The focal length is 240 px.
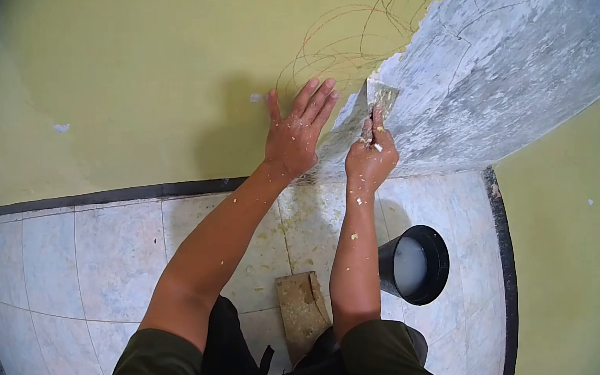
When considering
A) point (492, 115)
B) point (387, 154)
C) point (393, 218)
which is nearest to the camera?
point (387, 154)

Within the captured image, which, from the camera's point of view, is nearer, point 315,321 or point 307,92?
point 307,92

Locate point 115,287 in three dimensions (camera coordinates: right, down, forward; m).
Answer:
(-0.616, 0.328, 0.560)

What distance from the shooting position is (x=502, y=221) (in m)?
0.987

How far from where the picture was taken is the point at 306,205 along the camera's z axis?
0.814 metres

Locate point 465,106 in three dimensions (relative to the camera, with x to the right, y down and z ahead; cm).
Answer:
(40.3, -19.9, 45.3)

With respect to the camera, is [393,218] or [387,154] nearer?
[387,154]

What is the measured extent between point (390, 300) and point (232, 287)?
1.883 ft

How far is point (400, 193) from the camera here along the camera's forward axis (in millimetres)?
926

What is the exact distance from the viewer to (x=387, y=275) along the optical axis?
604 mm

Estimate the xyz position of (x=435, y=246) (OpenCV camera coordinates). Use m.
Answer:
(0.432, 0.188, 0.654)

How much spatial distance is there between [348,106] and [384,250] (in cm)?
41.8

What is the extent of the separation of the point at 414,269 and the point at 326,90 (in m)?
0.628

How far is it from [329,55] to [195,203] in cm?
60.7

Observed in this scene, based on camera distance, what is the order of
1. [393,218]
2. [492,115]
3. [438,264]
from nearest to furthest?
[492,115] → [438,264] → [393,218]

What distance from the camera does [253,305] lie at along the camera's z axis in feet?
2.187

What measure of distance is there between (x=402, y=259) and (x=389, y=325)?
1.348ft

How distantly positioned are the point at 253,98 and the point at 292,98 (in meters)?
0.064

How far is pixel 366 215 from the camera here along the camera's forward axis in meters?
0.358

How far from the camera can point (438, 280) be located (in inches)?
24.33

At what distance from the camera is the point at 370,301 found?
1.152ft

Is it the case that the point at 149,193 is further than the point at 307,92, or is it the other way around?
the point at 149,193

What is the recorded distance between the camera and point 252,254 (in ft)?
2.365
